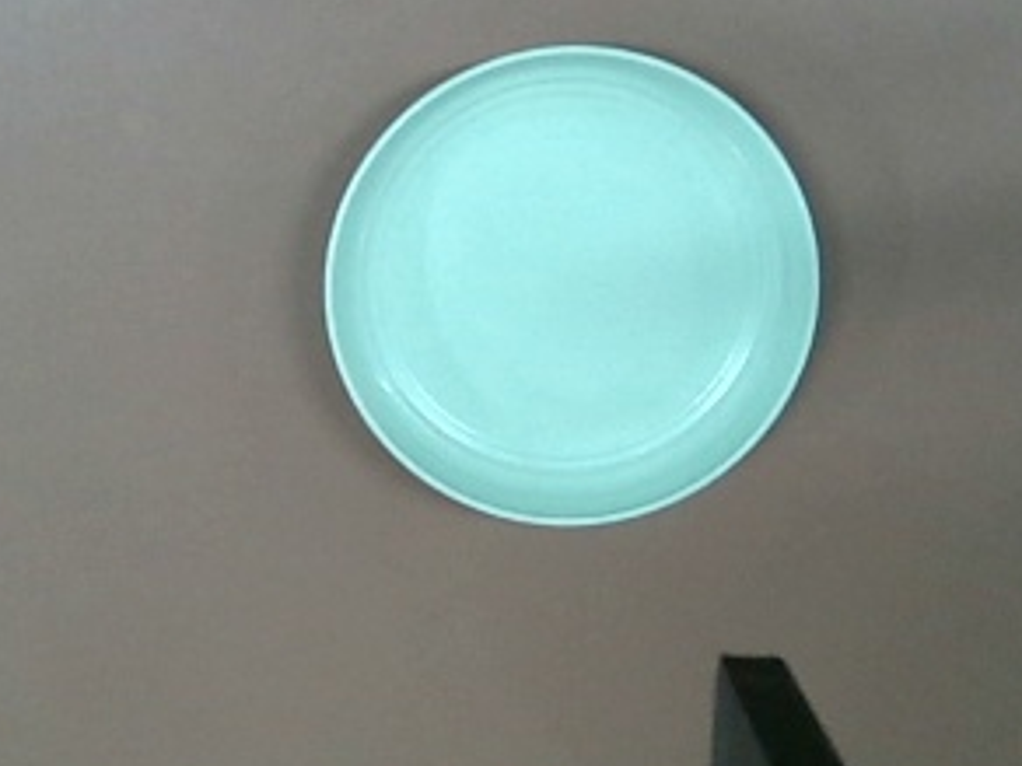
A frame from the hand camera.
Q: How much is the width of the pale mint green plate at pixel x=575, y=250?
Options: 1493 mm | 762 mm | 389 mm | 199 mm
A: 199 mm
Q: Can you tell how far the pale mint green plate at pixel x=575, y=250 is from the camera?
Options: 1112 mm | 2176 mm | 568 mm | 4260 mm
A: 568 mm
